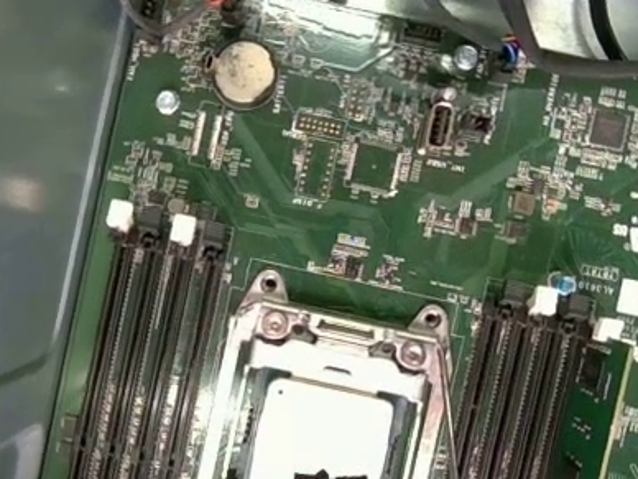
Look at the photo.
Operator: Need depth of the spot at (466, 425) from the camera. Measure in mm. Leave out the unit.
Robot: 217
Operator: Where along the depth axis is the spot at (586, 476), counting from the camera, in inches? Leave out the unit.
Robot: 7.6
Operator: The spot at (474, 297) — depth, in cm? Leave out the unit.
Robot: 22.0
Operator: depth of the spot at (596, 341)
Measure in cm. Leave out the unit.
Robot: 20.6
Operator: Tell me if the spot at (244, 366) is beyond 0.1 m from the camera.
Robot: yes
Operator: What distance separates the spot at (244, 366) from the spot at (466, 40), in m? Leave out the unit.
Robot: 0.132
